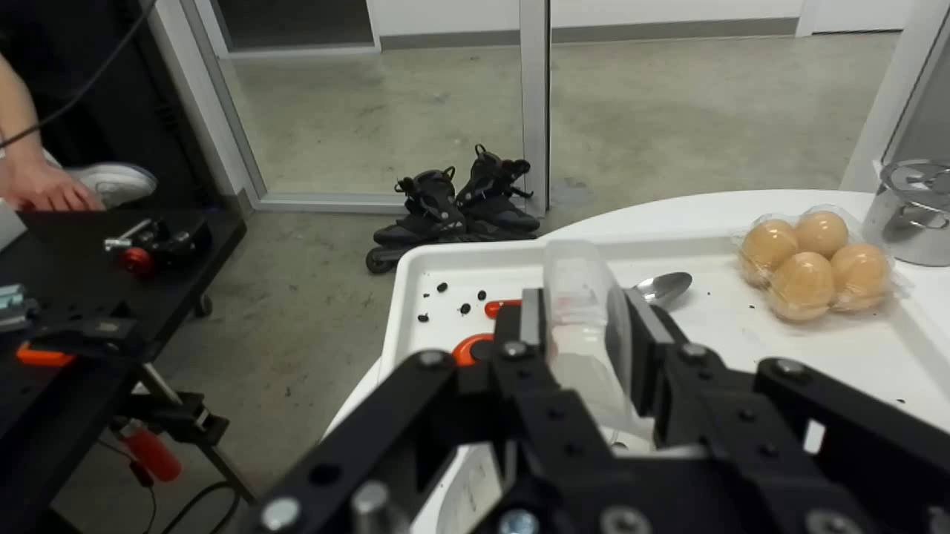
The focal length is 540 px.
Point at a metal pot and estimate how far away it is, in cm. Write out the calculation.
Location: (908, 216)
Endpoints: (906, 160), (906, 260)
Size in pixels = 260 - 160 = 100 px
Physical size ≈ 10.0 cm
Depth = focal length * physical size / size in pixels = 540 * 10.0 / 100 = 54.0 cm
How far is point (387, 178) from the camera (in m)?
2.16
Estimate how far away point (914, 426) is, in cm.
10.4
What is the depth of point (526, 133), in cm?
178.5
